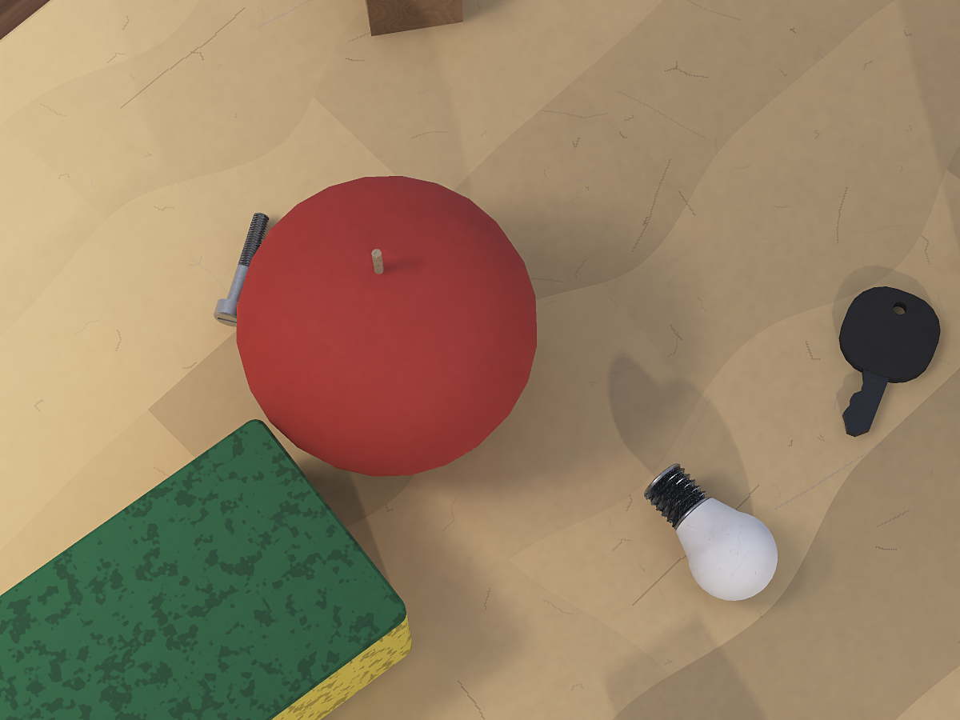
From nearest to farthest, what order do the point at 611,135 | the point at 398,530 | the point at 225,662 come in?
the point at 225,662
the point at 398,530
the point at 611,135

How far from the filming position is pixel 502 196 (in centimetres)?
66.0

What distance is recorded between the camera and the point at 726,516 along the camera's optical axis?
600 mm

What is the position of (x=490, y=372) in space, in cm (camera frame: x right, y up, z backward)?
(0.3, -0.3, -57.7)

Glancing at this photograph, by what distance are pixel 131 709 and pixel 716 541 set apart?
162 millimetres

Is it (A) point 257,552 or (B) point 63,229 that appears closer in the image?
(A) point 257,552

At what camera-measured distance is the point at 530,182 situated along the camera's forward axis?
2.172 ft

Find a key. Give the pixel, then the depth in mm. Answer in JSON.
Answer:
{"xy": [885, 347], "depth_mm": 636}

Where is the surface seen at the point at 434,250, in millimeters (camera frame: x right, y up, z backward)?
(-12, 29, -572)

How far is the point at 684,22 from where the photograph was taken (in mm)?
682

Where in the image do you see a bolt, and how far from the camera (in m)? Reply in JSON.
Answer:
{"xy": [250, 247], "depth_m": 0.648}

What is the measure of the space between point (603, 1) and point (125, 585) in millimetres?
242

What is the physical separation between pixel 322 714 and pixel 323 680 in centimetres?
3.1

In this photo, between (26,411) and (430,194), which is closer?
(430,194)

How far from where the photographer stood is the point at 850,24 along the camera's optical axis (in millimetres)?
680

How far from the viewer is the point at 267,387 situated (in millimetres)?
582

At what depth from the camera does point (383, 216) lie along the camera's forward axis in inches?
22.70

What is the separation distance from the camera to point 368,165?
0.67 metres

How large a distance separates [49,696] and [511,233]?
19.6 cm
